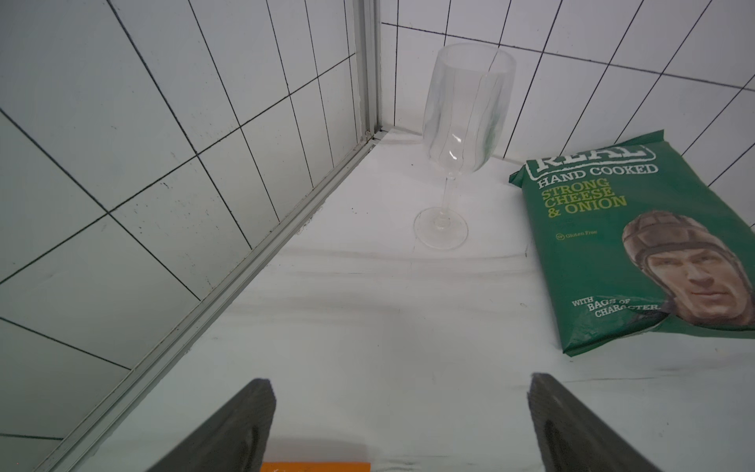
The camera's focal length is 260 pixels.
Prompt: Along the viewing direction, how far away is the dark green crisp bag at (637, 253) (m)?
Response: 0.246

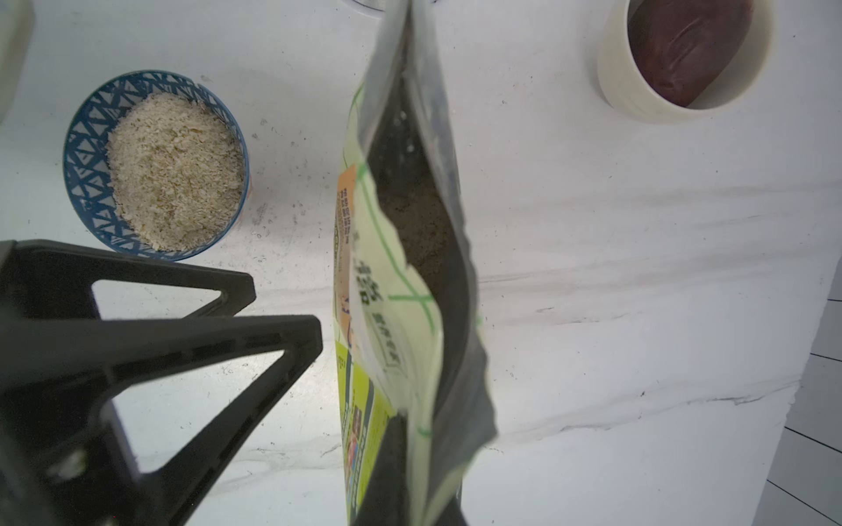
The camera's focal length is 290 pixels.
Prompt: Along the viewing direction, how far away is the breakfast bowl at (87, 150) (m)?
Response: 0.194

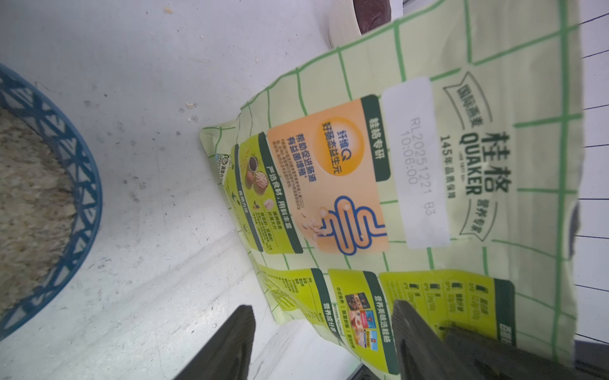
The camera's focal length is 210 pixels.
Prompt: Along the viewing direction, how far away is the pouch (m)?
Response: 0.089

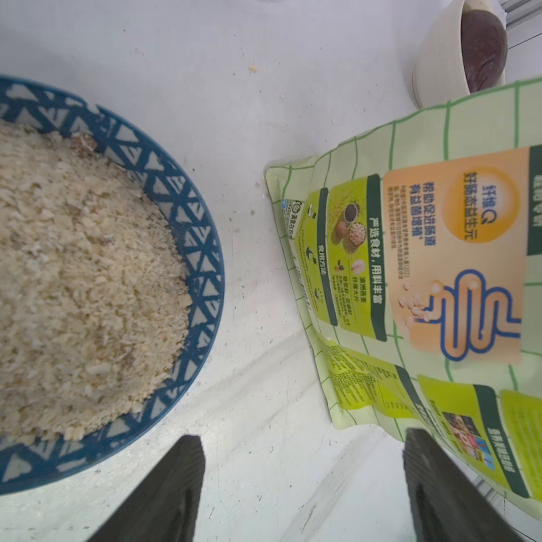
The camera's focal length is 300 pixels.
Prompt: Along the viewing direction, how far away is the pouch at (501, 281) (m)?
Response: 0.106

